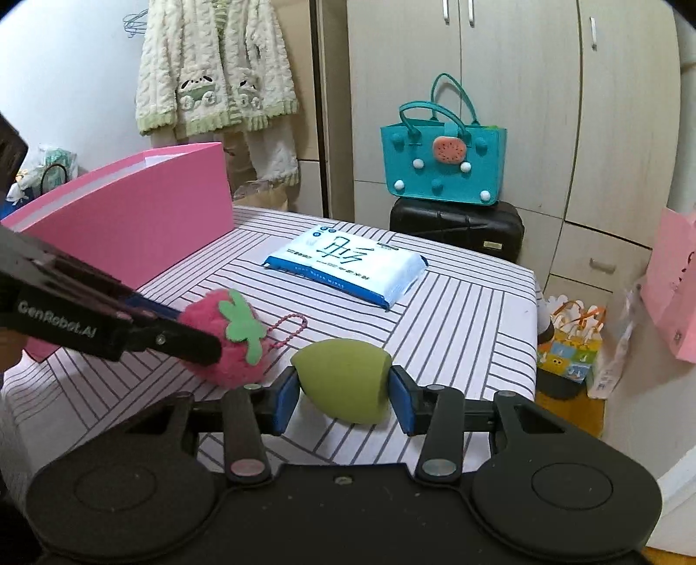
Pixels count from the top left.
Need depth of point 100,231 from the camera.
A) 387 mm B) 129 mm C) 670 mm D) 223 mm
D) 223 mm
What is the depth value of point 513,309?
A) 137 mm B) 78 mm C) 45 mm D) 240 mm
D) 240 mm
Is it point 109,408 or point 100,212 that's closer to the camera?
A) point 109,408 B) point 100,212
A) point 109,408
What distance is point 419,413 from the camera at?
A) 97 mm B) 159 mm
A) 97 mm
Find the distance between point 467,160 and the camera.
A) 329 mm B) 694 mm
B) 694 mm
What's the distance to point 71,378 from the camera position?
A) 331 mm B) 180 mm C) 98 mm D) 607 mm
B) 180 mm
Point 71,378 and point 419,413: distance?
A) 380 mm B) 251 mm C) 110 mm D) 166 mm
B) 251 mm
